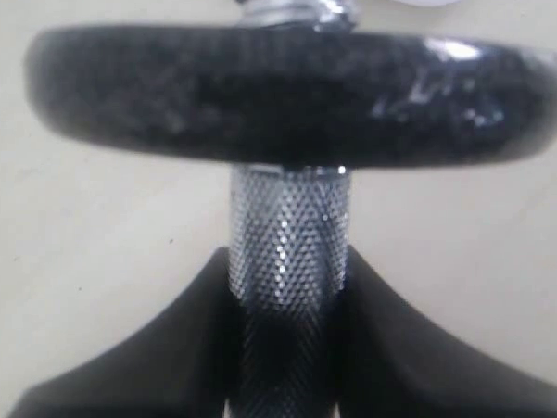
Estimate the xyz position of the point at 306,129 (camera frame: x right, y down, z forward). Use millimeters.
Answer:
(5, -13, 76)

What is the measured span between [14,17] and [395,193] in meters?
0.253

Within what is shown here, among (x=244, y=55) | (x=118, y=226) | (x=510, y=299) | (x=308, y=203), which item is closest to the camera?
(x=244, y=55)

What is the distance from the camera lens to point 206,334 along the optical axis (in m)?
0.083

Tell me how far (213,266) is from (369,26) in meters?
0.189

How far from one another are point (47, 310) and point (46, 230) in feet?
0.133

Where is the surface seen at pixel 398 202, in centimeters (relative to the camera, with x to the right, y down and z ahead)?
(5.9, -0.3, 22.3)

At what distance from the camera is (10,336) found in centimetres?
22.1

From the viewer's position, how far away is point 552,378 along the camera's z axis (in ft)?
0.639

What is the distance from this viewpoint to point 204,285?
10.5cm

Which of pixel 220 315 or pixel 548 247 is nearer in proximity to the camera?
pixel 220 315

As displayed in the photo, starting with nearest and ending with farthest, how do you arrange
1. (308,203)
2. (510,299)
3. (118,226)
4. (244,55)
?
(244,55), (308,203), (510,299), (118,226)

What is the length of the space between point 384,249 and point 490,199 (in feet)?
0.186

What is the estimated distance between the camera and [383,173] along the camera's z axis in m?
0.228

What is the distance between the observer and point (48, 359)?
8.50 inches

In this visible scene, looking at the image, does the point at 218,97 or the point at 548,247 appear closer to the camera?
the point at 218,97

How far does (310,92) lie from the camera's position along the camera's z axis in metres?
0.073

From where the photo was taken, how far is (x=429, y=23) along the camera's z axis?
248 millimetres

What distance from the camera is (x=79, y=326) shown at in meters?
0.219

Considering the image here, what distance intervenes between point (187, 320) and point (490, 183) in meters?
0.182

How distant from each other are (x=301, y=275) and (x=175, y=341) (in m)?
0.031

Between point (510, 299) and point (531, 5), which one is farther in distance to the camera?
point (531, 5)

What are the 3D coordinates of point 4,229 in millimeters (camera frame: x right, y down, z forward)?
(-141, 10, 238)
